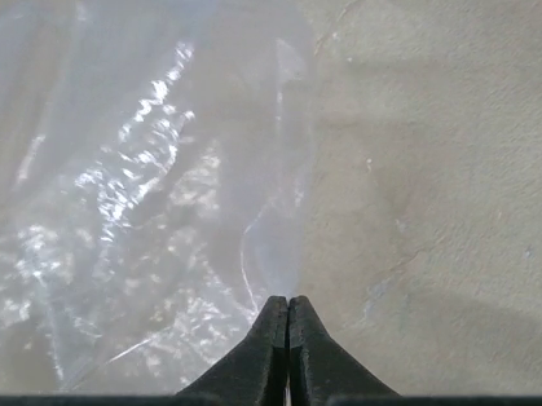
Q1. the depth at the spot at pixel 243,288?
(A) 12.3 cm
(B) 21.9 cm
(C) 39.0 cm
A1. B

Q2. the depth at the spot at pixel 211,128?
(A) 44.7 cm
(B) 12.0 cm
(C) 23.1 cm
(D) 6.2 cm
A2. C

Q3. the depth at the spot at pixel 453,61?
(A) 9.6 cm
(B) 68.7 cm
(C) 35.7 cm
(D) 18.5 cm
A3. D

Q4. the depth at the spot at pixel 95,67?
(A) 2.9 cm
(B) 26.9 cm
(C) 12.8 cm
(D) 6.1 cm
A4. B

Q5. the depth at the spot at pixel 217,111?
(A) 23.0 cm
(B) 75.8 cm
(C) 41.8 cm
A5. A

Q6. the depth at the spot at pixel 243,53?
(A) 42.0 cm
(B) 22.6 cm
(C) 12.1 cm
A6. B

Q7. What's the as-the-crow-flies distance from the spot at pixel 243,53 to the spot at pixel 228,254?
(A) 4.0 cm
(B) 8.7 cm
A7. B

